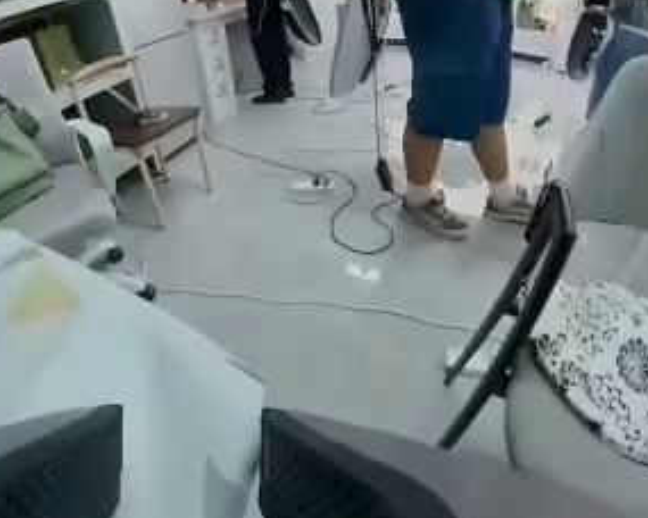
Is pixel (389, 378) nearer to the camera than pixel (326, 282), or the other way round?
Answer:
Pixel (389, 378).
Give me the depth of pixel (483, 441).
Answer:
81.3 centimeters.
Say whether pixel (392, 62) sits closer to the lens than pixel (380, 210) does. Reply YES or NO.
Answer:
NO.
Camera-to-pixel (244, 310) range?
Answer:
104.8 centimeters.
